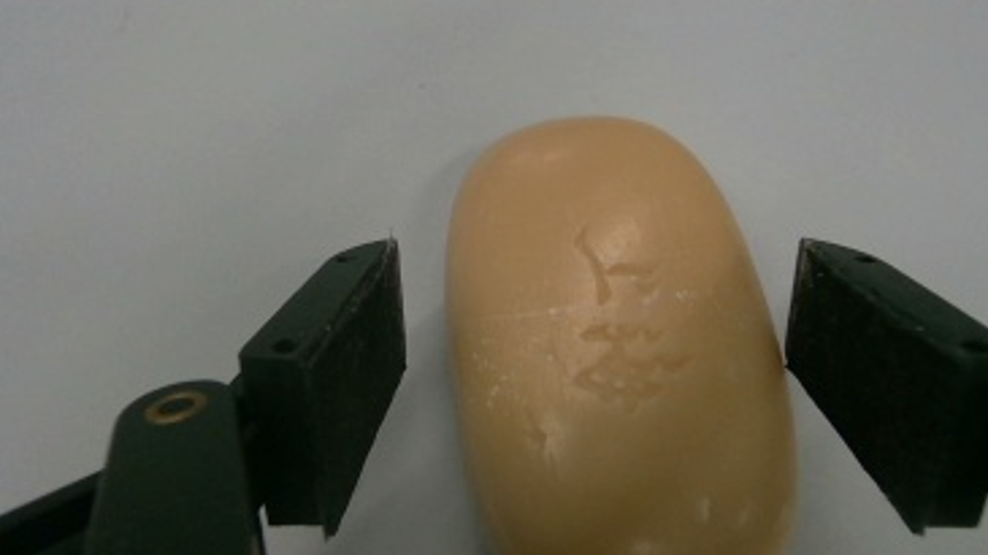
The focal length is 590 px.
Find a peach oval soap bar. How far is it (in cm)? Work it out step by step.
Pixel: (618, 372)
Endpoints: (452, 365), (773, 331)
Size in pixels = sqrt((773 - 452)**2 + (365 - 331)**2) = 323 px
Actual size ~ 5.2 cm
Distance from the camera = focal length * actual size / size in pixels = 590 * 5.2 / 323 = 9.5 cm
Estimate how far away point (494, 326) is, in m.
0.099
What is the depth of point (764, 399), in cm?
9.0
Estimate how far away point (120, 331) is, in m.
0.120
